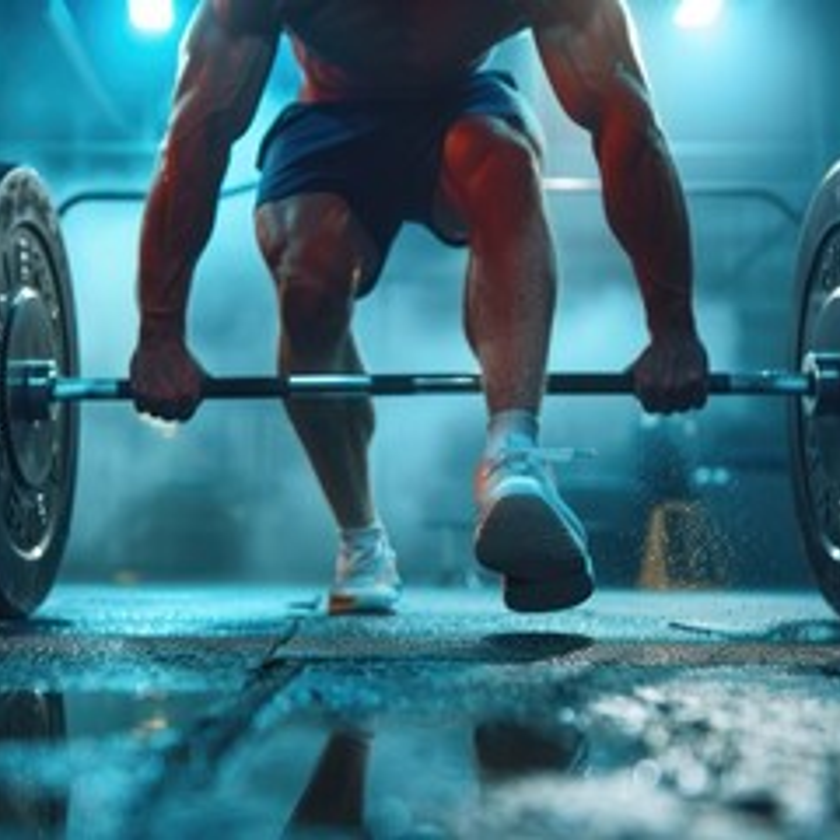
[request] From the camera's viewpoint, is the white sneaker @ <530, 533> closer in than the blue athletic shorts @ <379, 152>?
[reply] yes
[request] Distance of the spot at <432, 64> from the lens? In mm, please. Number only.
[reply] 2261
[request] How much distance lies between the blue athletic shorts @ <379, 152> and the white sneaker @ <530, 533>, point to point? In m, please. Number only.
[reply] 0.734
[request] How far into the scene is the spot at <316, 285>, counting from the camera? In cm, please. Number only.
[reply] 234.1
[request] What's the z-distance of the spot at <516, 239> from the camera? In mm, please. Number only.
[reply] 2156
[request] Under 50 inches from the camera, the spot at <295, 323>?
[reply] no
